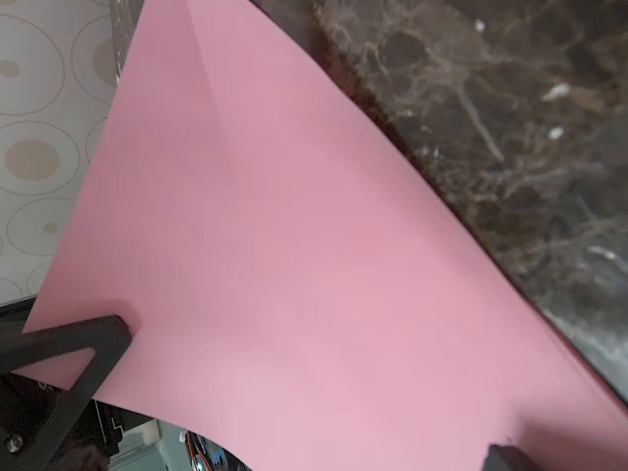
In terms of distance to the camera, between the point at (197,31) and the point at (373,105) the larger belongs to the point at (197,31).
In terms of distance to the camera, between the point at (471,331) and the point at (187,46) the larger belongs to the point at (187,46).
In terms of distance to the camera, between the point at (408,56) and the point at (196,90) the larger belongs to the point at (196,90).
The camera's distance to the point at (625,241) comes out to 7.3 centimeters.
